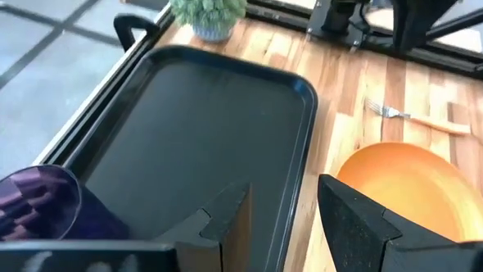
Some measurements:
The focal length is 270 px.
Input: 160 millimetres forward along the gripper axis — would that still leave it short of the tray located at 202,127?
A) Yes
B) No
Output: A)
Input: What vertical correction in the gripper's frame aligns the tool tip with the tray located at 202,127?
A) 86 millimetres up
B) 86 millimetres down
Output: B)
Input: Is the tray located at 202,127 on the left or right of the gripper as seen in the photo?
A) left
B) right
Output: A)
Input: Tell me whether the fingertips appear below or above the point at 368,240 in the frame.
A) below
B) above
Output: B)
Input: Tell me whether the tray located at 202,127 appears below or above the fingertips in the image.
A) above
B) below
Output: A)
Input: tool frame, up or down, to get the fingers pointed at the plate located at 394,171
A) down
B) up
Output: A)
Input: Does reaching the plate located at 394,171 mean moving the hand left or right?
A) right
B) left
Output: A)
